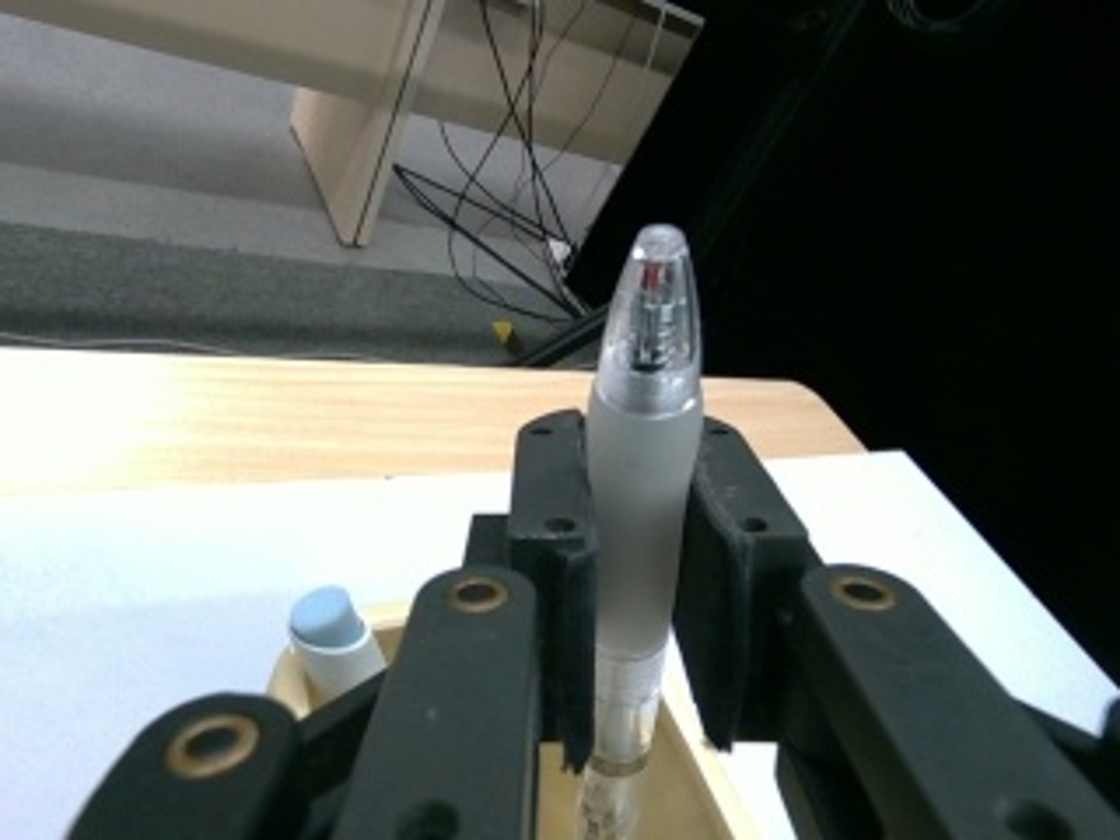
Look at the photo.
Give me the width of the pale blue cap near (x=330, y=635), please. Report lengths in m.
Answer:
0.011 m.
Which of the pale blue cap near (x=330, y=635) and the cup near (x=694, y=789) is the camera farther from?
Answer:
The cup.
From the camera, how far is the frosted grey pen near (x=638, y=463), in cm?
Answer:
8.7 cm.
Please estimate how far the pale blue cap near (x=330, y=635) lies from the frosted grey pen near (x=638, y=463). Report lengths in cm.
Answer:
7.1 cm.
